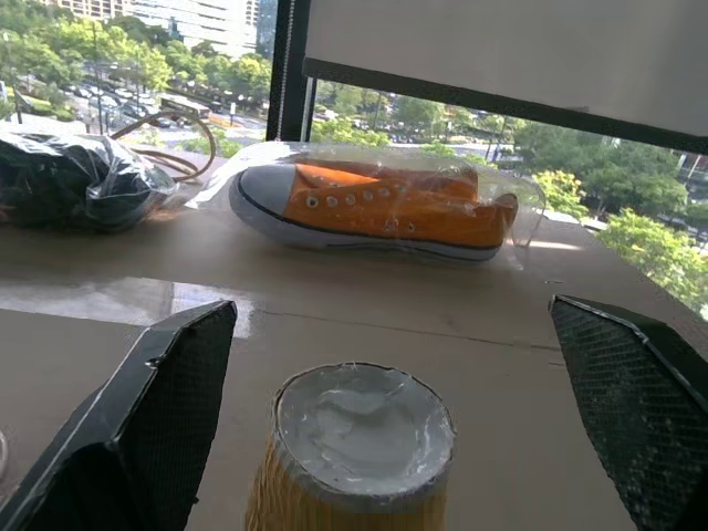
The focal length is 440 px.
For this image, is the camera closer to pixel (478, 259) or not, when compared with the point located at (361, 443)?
no

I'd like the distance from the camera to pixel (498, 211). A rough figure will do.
~39 centimeters

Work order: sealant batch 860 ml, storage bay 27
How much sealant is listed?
The work order lists 860 ml of sealant.

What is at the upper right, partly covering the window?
A pale roller blind

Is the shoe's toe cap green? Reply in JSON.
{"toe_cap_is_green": false, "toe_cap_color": "light grey"}

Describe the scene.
A flat ledge by large windows holds several items, including some wrapped in clear plastic. Two dark gripper jaws reach in from the bottom corners, with a round-topped object between them. Outside are trees, parked vehicles and buildings in daylight.

